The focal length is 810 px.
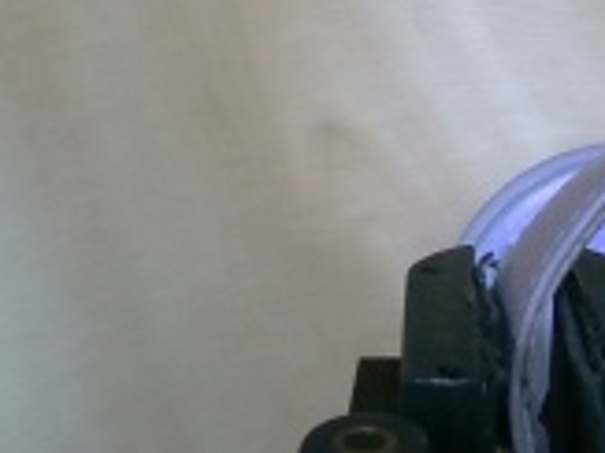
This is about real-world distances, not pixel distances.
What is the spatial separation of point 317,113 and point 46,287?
0.063 metres

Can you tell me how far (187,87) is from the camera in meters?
0.175

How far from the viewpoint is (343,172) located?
0.531 feet

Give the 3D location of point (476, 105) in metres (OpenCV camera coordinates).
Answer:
(0.035, -0.024, 0.160)

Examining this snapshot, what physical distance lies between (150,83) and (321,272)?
55 mm

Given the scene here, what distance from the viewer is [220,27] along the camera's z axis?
0.177 metres

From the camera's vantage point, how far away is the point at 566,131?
15.6 centimetres

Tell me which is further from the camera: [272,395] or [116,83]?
[116,83]

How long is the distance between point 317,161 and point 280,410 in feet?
0.161

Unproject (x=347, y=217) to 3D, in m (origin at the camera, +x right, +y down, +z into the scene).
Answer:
(0.009, -0.002, 0.159)

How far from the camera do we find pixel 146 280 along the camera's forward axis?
0.165 m

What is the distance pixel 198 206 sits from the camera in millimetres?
167

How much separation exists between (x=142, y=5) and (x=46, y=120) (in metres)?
0.031

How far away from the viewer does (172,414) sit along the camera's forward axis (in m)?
0.156

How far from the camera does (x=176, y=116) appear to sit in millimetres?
173

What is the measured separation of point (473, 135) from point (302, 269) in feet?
0.140

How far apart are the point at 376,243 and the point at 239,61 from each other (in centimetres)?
4.9

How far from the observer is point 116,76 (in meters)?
0.179

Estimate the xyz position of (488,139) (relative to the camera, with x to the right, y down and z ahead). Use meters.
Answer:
(0.037, -0.017, 0.158)
